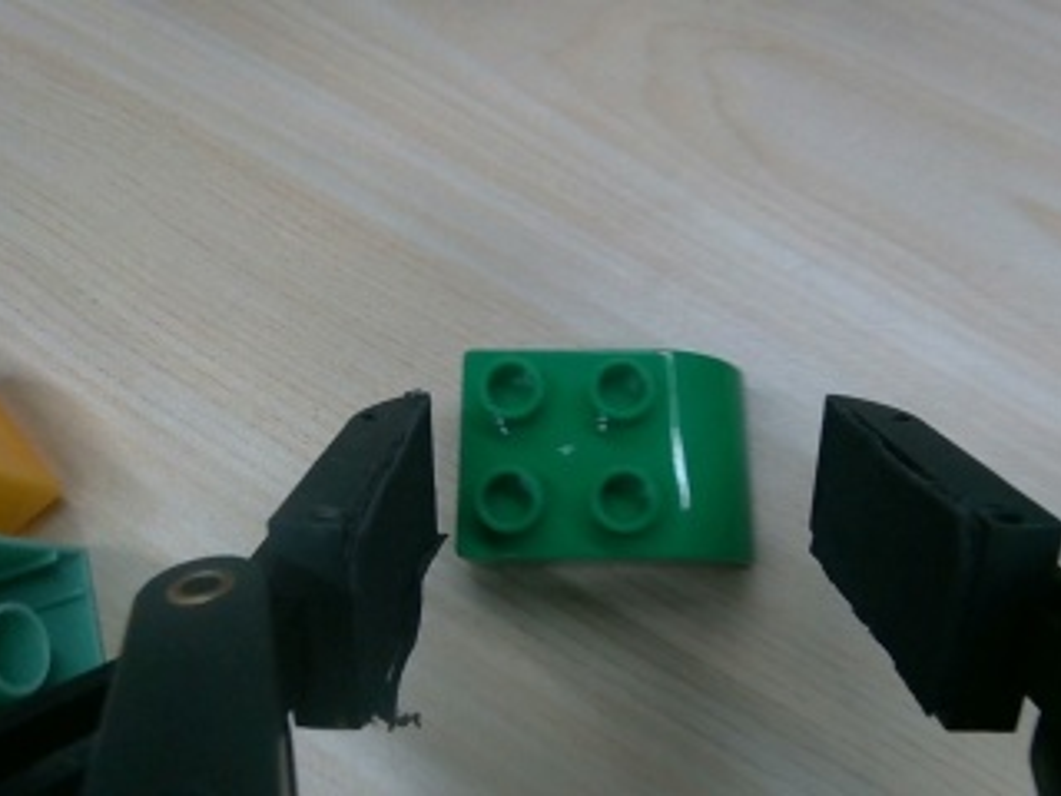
A grasp on the green brick requires a jaw opening of about 3 cm.
In camera coordinates, the green brick has a depth of 11 cm.
